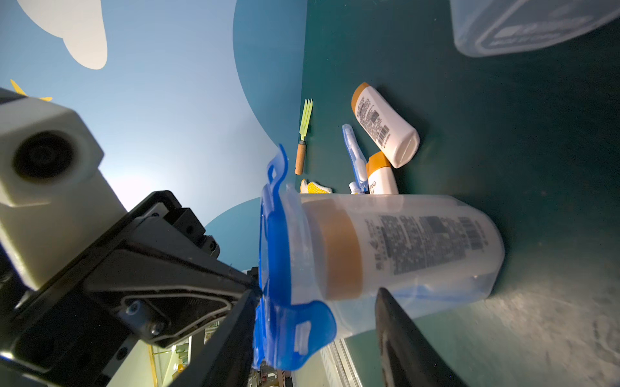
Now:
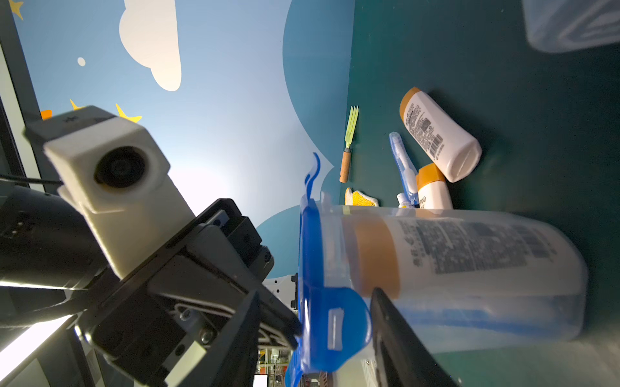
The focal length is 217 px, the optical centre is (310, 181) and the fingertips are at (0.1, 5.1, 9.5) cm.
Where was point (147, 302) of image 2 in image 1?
[83, 303]
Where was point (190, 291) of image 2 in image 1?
[140, 280]
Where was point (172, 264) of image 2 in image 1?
[112, 259]
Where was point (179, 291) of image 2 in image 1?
[126, 283]
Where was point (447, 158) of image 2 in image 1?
[392, 146]
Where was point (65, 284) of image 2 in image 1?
out of view
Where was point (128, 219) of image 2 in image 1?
[51, 214]
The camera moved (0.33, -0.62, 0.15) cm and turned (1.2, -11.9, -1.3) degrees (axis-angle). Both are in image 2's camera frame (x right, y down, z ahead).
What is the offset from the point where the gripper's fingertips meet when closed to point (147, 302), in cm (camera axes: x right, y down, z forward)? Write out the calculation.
Match in image 1: (83, 303)
Lens distortion: small, but non-square pixels can throw off triangulation
Depth by eye ≈ 11.9 cm
Right of the camera ≈ -8.9 cm
Down from the camera ≈ 6.2 cm
From the fingertips = (right, down, depth) - fingertips = (-8.9, 6.2, 11.9) - (0.1, 5.1, 9.5) = (-9.0, 1.1, 2.4) cm
Between the fingers? no
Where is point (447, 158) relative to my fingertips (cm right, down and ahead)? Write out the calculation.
Match in image 1: (392, 146)
Lens distortion: small
Corrected for the turn = (392, 146) rotated by (-1.2, 11.9, 1.3) degrees = (449, 150)
Disparity in y = 150 - 158 = -8 px, too small to triangulate
Depth by eye ≈ 18.0 cm
Right of the camera ≈ 11.3 cm
Down from the camera ≈ -1.7 cm
From the fingertips = (right, down, depth) - fingertips = (11.3, -1.7, 18.0) - (0.1, 5.1, 9.5) = (11.2, -6.8, 8.5) cm
Between the fingers? no
